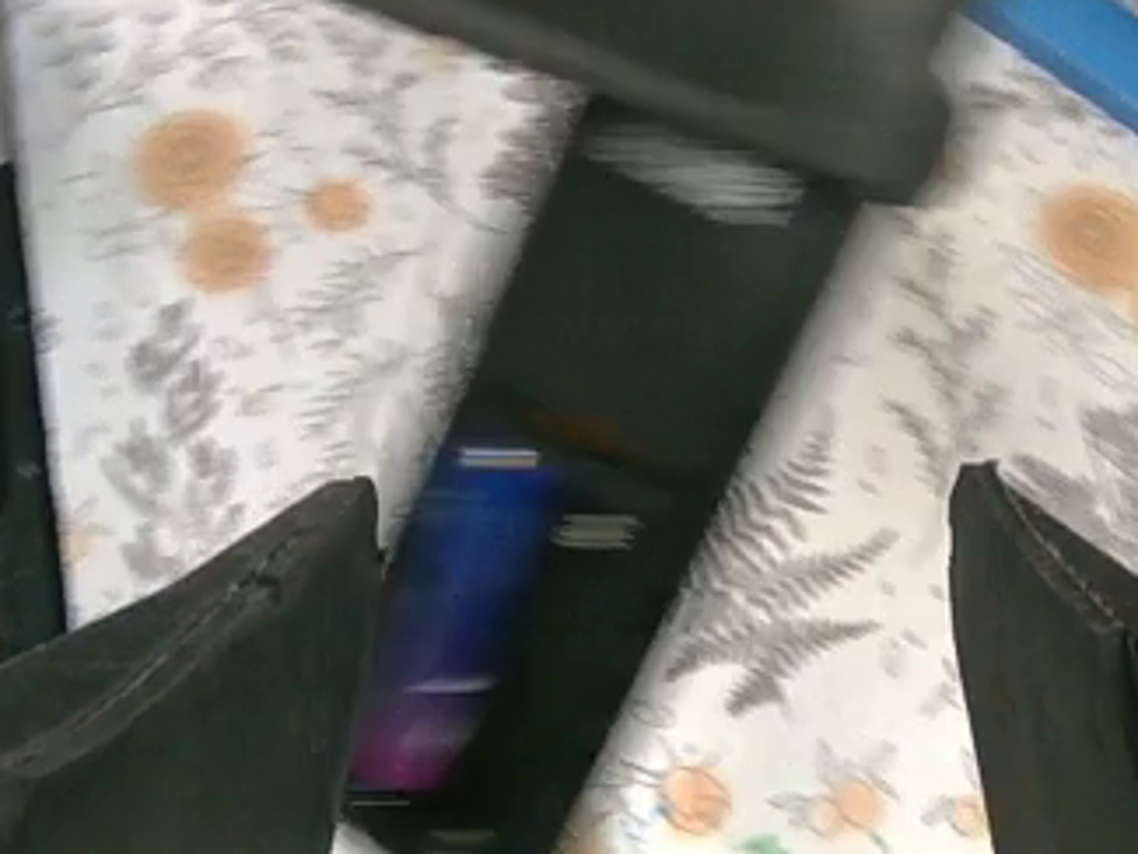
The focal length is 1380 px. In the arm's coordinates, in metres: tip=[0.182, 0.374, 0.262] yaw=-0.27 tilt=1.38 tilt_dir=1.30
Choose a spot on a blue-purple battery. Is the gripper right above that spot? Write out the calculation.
Blue-purple battery: at (484, 519)
Where the gripper would land: (664, 510)
Offset right in the image ≈ -0.020 m
Offset up in the image ≈ 0.000 m
Image right, in the arm's axes = (cos(yaw), sin(yaw)) = (cos(-0.27), sin(-0.27)) = (0.964, -0.267)
Image up, in the arm's axes = (-sin(yaw), cos(yaw)) = (0.267, 0.964)
Move = offset right × image right + offset up × image up = -0.020 × (0.964, -0.267) + 0.000 × (0.267, 0.964) = (-0.019, 0.005) m
New position = tip + move = (0.182, 0.374) + (-0.019, 0.005) = (0.163, 0.379) m
Distance to move = √((-0.019)² + 0.005²) = 0.01965 m
Lined up (within 0.02 m)? 0.01965 < 0.02, so yes
